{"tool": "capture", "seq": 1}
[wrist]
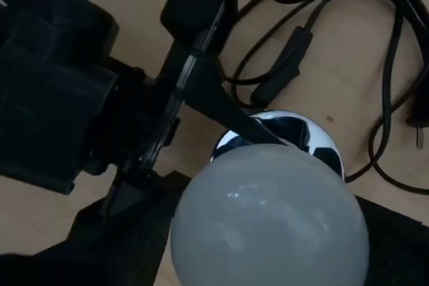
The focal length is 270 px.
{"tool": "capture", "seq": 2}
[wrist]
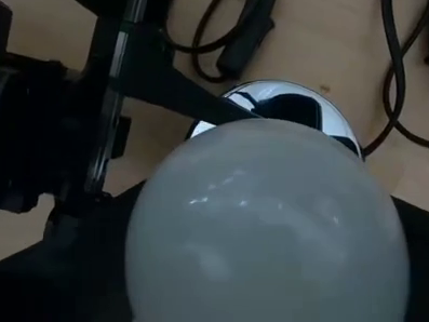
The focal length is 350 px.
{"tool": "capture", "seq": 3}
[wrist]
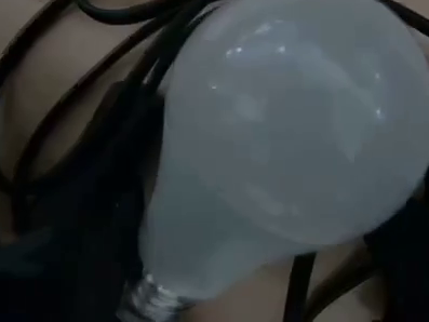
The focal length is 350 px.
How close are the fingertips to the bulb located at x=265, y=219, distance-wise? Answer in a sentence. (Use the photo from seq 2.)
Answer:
Distance from the claw tips to the bulb located at x=265, y=219 is estimated at 4.6 centimeters.
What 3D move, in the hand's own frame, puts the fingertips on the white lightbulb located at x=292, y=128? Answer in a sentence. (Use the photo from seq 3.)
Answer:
The fingertips will meet the white lightbulb located at x=292, y=128 after a gripper-frame move of 0.4 centimeters to the right, 3.3 centimeters up and 3.3 centimeters back.
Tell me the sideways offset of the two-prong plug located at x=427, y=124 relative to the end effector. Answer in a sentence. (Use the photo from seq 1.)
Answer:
To be in line with the two-prong plug located at x=427, y=124, the fingertips should slide 13.3 centimeters to the right.
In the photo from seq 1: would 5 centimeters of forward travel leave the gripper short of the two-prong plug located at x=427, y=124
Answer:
yep
